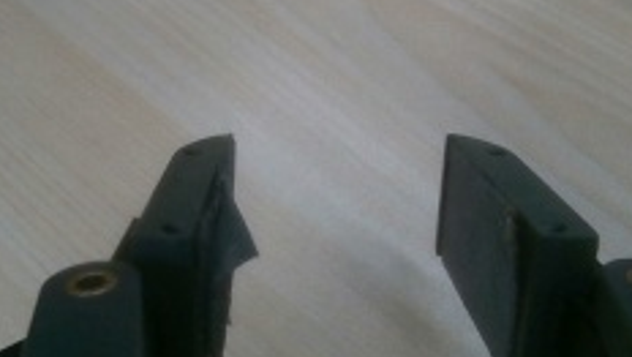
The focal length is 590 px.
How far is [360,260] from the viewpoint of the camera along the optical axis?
141mm

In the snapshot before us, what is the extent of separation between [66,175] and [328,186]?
0.067 m

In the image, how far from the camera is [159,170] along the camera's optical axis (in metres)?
0.150

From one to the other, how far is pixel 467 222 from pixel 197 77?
0.091 m

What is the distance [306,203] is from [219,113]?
0.111 ft

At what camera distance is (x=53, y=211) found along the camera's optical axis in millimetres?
146

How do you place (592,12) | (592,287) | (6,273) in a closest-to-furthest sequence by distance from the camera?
(592,287), (6,273), (592,12)

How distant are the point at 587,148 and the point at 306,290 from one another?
7.7cm

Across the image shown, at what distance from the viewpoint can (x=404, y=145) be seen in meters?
0.150

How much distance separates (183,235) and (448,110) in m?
0.098

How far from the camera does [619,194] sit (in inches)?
5.69

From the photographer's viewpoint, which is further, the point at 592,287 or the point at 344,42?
the point at 344,42

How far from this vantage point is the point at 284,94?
15.6 cm

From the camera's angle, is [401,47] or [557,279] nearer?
[557,279]

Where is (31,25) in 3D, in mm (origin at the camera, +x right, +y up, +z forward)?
(-83, 44, 166)

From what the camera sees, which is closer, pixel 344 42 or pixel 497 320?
pixel 497 320

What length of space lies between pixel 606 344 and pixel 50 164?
13.2cm

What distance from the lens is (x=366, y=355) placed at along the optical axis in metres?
0.134

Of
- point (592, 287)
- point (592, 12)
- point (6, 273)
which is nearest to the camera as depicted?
point (592, 287)

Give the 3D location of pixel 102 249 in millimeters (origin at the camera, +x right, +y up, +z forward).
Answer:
(-52, -17, 143)

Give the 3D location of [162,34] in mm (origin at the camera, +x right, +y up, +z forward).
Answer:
(-44, 41, 163)

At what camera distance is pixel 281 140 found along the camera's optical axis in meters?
0.151

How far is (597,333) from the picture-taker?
0.072 m
